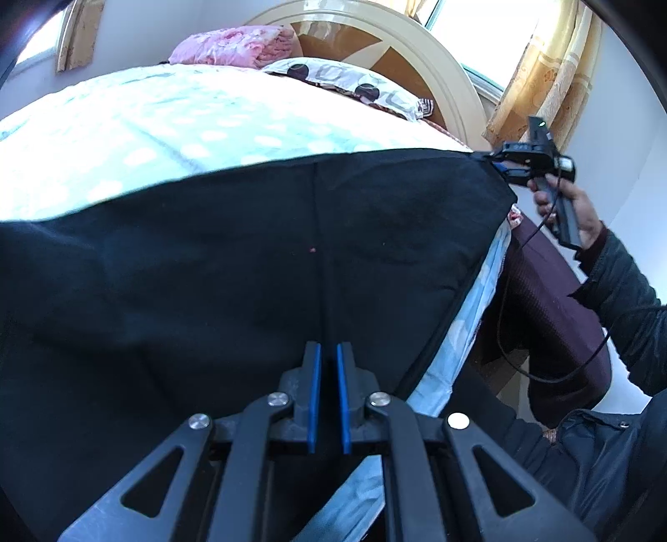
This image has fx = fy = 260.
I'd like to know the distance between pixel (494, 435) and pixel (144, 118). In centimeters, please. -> 55.8 cm
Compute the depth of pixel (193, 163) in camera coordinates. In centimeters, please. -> 17.6 cm
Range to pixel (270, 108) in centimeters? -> 35.4 cm
